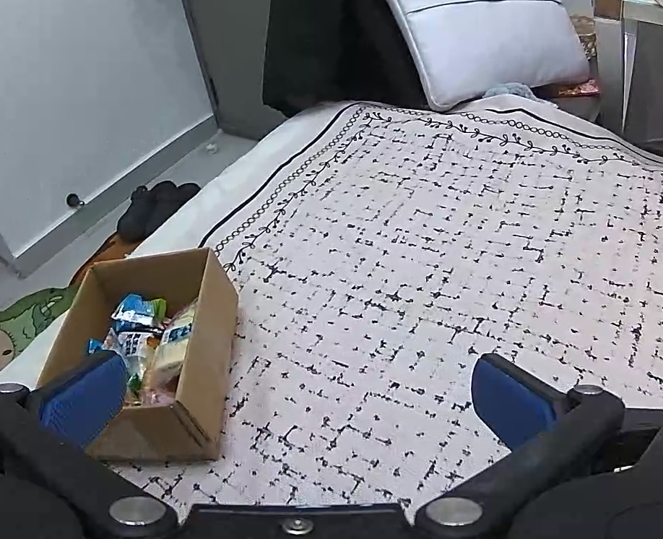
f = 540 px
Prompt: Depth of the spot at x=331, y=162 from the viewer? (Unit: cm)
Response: 77.9 centimeters

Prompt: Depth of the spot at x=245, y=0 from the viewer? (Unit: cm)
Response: 150.1 centimeters

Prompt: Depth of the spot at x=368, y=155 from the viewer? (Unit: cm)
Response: 77.3 centimeters

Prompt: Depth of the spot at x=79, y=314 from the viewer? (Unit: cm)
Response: 52.2 centimeters

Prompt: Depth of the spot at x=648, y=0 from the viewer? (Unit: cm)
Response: 54.2 centimeters

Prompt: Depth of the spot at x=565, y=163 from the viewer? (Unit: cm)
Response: 67.0 centimeters

